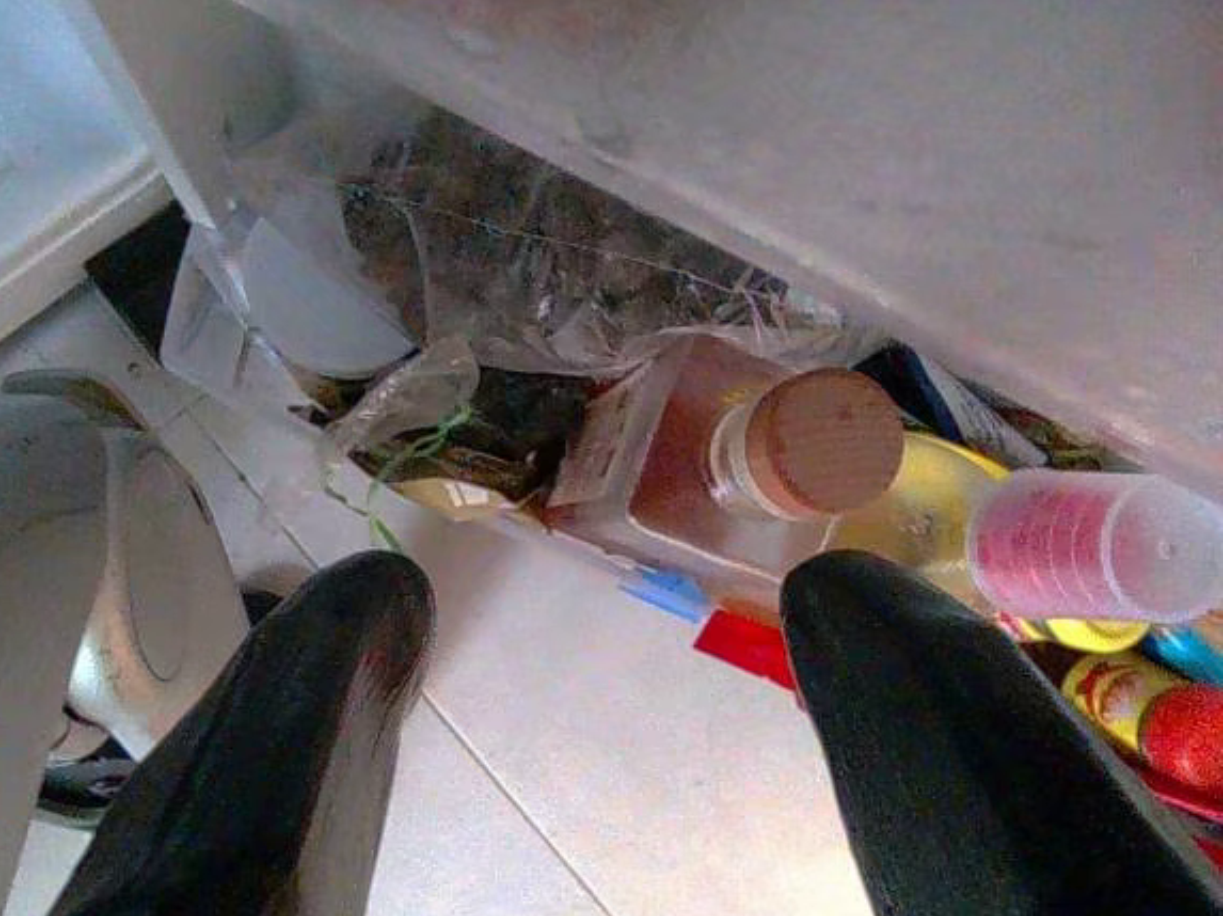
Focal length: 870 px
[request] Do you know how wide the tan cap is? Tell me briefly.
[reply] The tan cap has a width of 3.4 cm.
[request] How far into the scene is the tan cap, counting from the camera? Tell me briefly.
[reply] From the viewpoint of this photo, the tan cap is 18.6 cm away.
